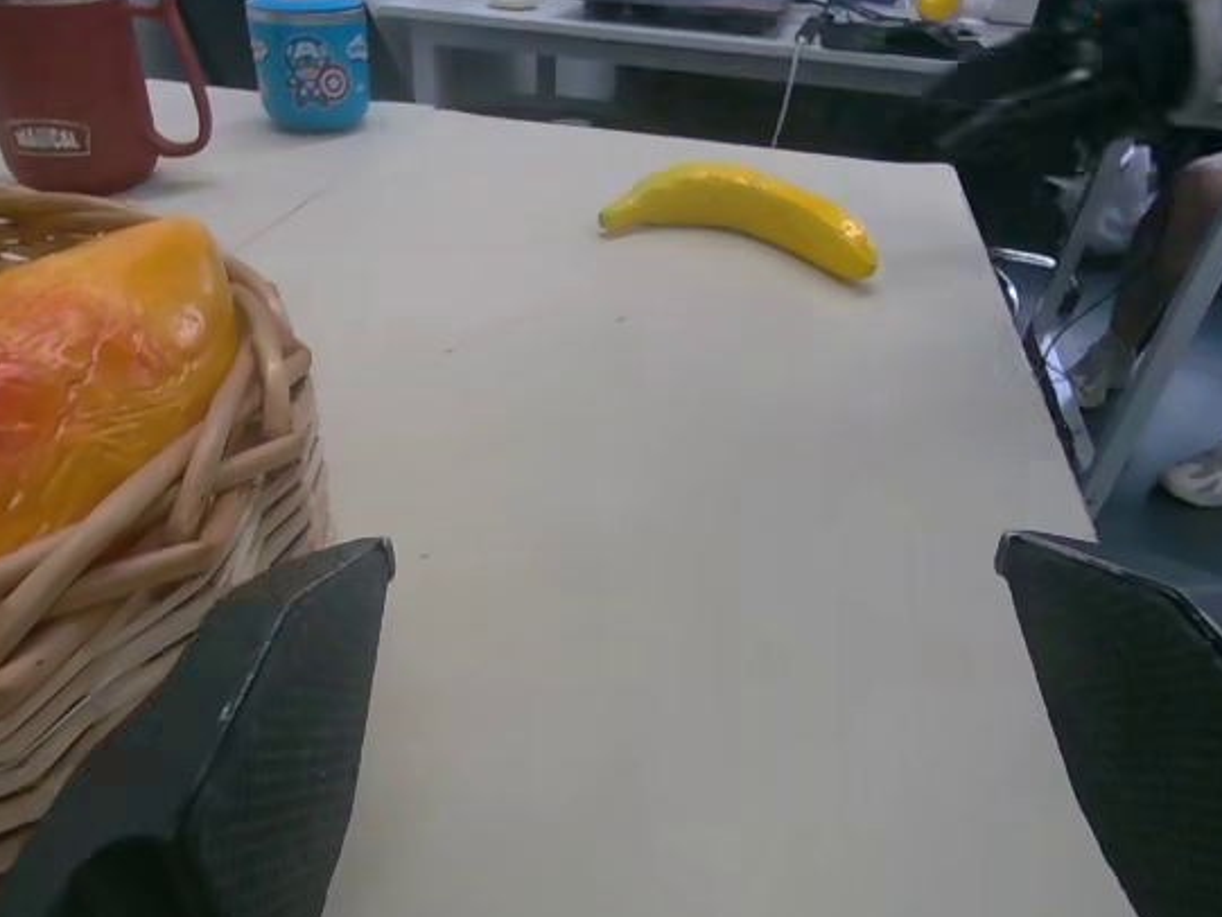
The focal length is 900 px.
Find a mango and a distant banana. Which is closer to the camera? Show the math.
Mango: pixel (30, 396), depth ≈ 12.1 cm
Distant banana: pixel (746, 199), depth ≈ 49.4 cm
Depths: 12.1 < 49.4
Answer: mango
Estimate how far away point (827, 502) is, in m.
0.312
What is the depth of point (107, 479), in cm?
12.4
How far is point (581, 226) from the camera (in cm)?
52.3
